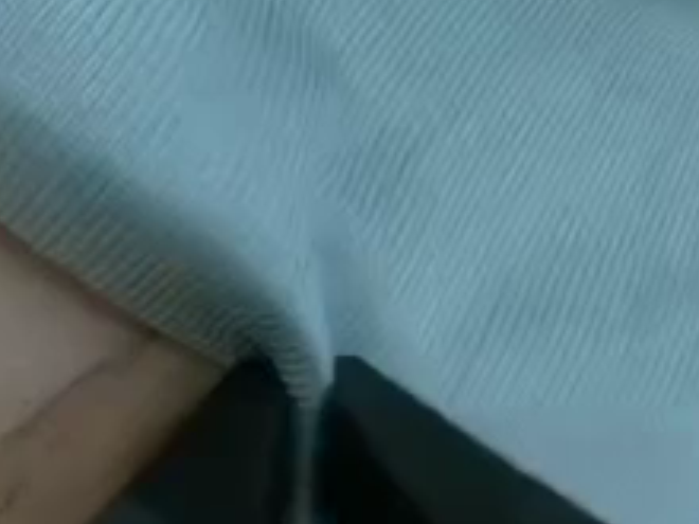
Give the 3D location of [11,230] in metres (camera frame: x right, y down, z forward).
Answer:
(-0.032, -0.003, 0.094)

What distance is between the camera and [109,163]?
9.5cm

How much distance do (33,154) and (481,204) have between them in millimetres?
55

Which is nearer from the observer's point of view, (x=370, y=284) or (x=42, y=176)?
(x=42, y=176)

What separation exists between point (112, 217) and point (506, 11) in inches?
2.41

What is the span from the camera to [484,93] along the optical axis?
12.8 centimetres

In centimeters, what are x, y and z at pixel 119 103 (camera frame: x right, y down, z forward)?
(-2.3, -1.5, 9.7)

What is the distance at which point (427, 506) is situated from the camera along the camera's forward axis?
0.242 ft

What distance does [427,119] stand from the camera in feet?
0.402

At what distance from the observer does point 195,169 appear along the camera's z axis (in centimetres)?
10.1

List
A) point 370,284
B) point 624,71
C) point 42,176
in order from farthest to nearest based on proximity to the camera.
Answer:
point 624,71, point 370,284, point 42,176

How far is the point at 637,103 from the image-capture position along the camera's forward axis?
140 millimetres

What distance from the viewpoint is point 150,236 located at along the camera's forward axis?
97 mm

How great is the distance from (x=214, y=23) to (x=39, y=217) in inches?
1.15

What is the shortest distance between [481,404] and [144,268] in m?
0.044

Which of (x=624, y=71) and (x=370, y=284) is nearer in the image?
(x=370, y=284)

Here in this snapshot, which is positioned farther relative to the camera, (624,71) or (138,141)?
(624,71)

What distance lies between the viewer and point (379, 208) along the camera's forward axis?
0.117m

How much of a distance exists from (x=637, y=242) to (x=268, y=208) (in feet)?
0.174

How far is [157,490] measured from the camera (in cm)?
7.3

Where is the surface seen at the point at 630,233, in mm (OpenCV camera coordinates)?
(34, -4, 136)

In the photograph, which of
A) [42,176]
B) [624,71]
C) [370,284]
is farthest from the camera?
[624,71]
